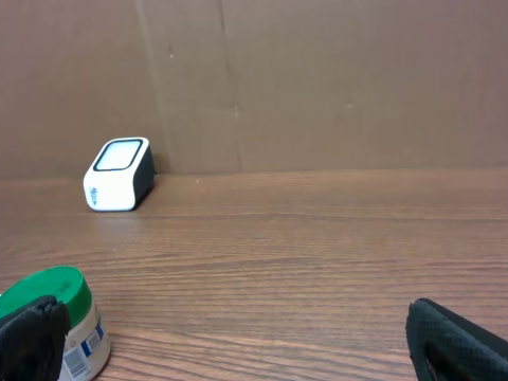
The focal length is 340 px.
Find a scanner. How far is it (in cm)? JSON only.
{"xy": [120, 174], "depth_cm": 55.2}
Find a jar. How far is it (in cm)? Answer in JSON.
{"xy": [70, 291], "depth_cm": 26.4}
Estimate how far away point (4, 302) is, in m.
0.260
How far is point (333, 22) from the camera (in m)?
0.515
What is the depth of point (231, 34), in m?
0.554
